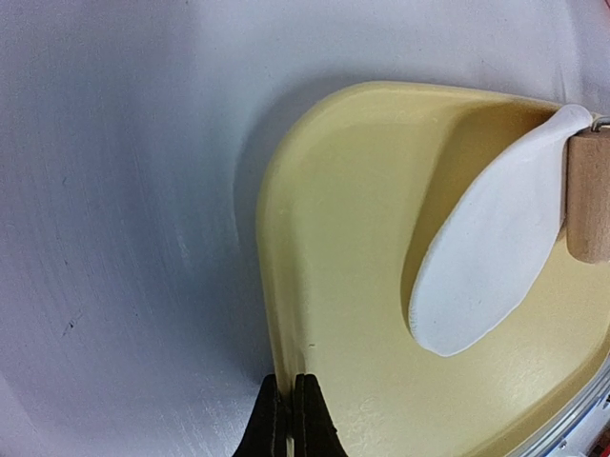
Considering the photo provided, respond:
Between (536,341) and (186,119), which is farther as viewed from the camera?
(536,341)

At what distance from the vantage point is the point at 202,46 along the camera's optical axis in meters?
0.071

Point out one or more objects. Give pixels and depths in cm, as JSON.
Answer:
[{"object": "dough", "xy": [491, 258], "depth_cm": 10.9}]

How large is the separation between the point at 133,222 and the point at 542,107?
159 mm

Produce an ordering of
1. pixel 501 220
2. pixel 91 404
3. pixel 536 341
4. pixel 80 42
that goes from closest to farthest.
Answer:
1. pixel 80 42
2. pixel 91 404
3. pixel 501 220
4. pixel 536 341

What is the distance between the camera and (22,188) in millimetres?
64

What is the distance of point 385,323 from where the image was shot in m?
0.104

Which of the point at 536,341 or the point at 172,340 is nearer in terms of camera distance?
the point at 172,340

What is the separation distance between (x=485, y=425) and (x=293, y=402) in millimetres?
157

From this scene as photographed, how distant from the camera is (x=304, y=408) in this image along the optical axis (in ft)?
0.239

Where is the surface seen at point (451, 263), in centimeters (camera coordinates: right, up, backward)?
(5.3, -1.4, -10.3)

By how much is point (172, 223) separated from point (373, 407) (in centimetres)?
10.4

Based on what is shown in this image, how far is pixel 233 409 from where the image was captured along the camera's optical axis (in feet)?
0.316

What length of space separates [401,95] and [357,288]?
0.060 metres

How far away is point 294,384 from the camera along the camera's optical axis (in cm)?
9.2

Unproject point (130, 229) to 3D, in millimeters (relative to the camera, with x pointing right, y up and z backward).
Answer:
(-43, -2, -76)

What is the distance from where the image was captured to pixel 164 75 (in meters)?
0.070

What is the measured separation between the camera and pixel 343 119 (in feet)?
0.277
